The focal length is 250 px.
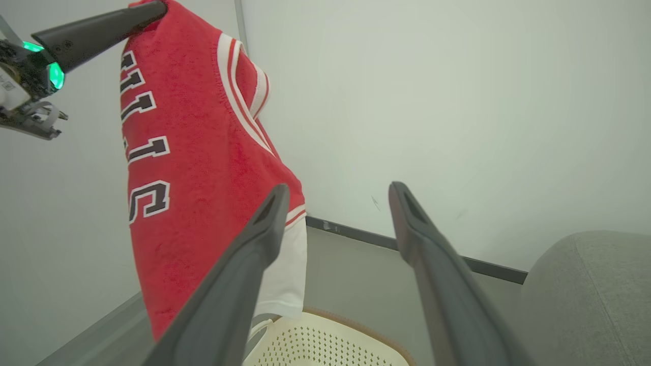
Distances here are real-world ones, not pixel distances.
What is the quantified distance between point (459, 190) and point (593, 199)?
1.037ft

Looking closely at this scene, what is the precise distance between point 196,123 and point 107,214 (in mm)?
637

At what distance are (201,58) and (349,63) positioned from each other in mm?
677

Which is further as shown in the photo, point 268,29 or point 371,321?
point 268,29

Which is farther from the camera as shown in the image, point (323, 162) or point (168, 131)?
point (323, 162)

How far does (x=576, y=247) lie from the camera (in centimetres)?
42.0

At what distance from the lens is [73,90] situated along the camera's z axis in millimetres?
517

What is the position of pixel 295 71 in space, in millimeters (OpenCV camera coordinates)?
(-96, -449, 881)

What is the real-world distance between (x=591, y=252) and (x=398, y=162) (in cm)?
52.6

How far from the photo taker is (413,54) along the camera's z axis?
2.232ft

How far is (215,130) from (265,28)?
878mm

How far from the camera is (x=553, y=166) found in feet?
2.053

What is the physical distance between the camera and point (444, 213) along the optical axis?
826mm

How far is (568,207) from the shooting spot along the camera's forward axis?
25.39 inches

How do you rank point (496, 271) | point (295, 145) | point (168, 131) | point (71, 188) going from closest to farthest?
point (168, 131)
point (71, 188)
point (496, 271)
point (295, 145)

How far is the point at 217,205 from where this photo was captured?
0.593ft

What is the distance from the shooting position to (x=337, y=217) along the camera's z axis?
106.7cm

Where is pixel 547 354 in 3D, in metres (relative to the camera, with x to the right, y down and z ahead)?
(0.333, 0.229, 0.354)

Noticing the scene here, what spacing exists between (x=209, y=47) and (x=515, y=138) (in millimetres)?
737

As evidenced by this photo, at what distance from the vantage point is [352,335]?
53.8cm

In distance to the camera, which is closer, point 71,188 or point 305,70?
point 71,188

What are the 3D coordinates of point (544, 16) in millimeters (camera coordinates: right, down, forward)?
(481, -397, 517)

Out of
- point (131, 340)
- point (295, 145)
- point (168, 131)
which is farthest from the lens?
point (295, 145)
